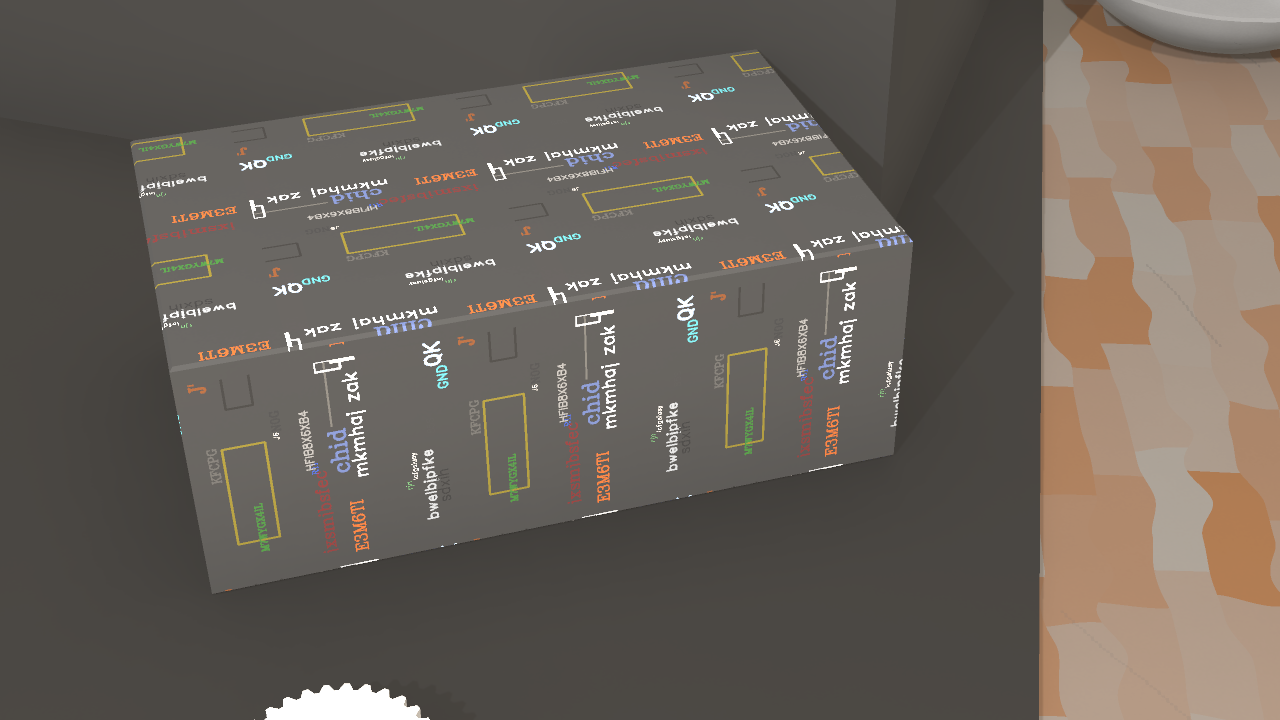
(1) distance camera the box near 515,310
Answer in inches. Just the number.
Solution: 15.5
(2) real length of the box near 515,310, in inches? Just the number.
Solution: 6.5
